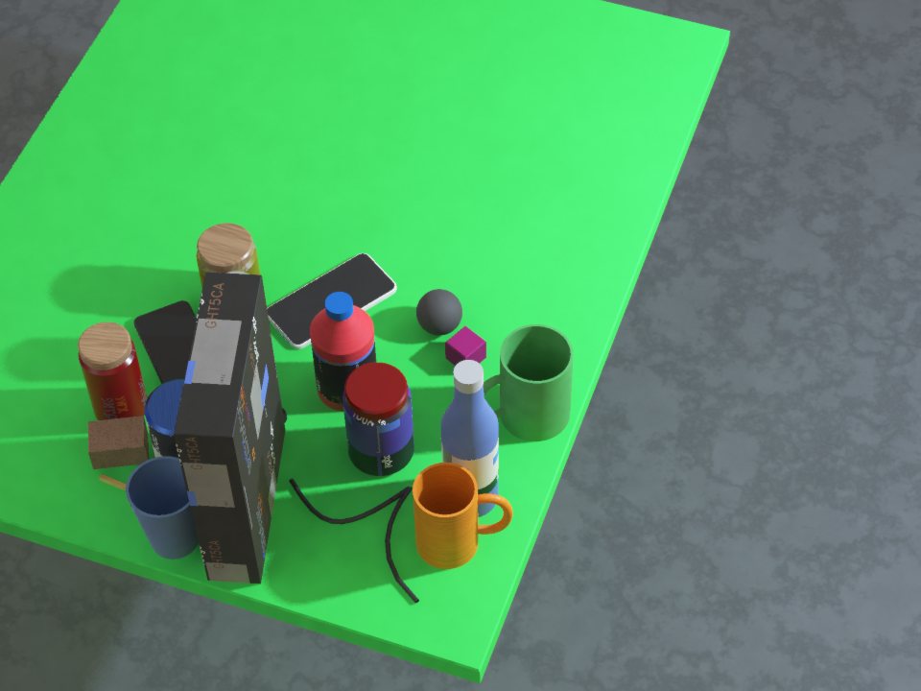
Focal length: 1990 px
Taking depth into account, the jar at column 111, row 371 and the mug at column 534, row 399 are forty-six centimetres apart.
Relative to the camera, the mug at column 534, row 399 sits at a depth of two hundred fifteen centimetres.
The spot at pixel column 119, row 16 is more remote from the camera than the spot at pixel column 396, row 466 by forty-five centimetres.
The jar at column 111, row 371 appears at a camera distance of two hundred fifteen centimetres.
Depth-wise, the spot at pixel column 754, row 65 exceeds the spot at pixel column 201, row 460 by one hundred fifty-six centimetres.
